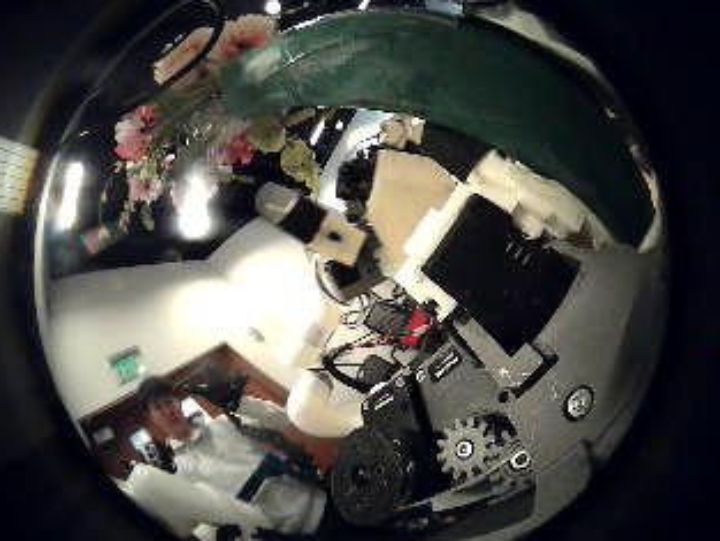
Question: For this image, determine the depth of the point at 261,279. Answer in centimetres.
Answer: 208.3 cm

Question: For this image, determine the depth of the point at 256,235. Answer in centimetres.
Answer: 255.3 cm

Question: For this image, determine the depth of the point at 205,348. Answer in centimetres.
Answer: 117.5 cm

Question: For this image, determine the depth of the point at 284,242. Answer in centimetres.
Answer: 261.4 cm

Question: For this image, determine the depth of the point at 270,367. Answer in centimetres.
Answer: 143.0 cm

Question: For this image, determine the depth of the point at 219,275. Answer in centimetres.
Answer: 191.5 cm

